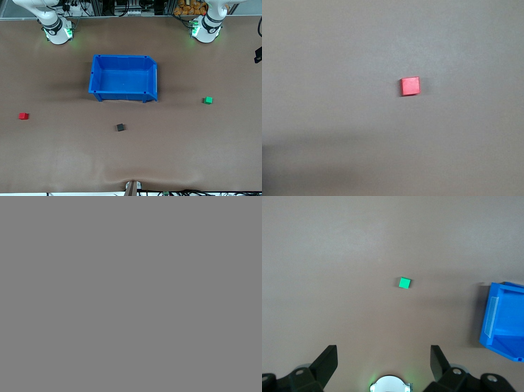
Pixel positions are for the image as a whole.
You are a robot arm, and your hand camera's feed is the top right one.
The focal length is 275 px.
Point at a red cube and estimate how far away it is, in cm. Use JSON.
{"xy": [410, 87], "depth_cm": 56.4}
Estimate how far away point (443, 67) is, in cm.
58.5
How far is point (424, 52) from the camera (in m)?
0.58
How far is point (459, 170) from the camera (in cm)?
61.8
